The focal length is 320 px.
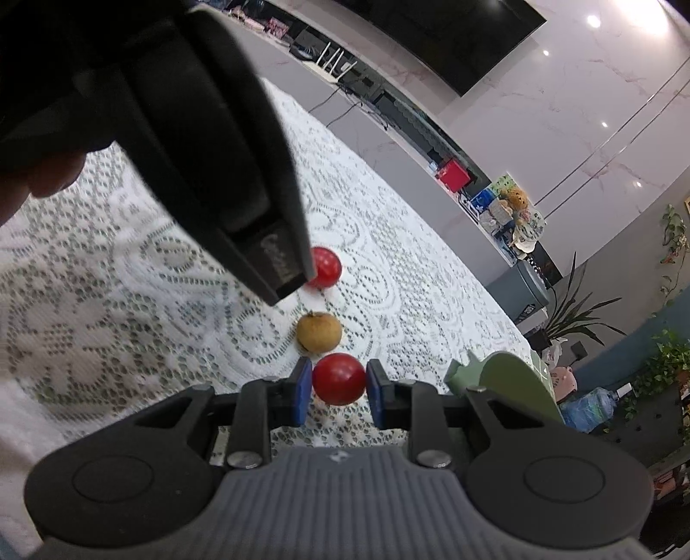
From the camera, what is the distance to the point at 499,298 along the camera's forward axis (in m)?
1.395

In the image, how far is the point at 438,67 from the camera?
1.267 meters

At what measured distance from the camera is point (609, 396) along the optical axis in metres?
1.590

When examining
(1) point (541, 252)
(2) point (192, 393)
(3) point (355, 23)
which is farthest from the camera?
(1) point (541, 252)

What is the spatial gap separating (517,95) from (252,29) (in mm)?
1445

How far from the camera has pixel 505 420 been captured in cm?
7.5

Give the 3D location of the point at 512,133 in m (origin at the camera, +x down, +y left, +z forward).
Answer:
(-0.823, -0.904, 1.378)

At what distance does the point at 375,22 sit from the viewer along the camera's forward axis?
1225mm

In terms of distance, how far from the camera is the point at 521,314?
4.384 ft

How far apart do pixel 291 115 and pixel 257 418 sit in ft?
1.545

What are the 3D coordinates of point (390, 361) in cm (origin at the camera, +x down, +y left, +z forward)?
(5.5, -3.9, 24.5)

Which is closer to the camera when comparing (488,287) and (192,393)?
(192,393)

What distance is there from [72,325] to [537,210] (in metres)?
1.913

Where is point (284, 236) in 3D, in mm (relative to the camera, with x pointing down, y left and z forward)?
(-10, 11, 60)

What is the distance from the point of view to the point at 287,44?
1.439 meters

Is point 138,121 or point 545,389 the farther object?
point 545,389

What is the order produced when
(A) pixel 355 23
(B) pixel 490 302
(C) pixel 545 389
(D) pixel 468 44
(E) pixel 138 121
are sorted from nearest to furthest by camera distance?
(E) pixel 138 121, (C) pixel 545 389, (B) pixel 490 302, (D) pixel 468 44, (A) pixel 355 23

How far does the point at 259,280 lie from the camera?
7.3 centimetres

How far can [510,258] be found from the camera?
5.049 ft

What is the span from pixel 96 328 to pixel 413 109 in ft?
5.938

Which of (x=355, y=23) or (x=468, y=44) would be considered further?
(x=355, y=23)

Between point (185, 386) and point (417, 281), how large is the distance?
0.285 metres

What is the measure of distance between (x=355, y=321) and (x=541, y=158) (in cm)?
172.1
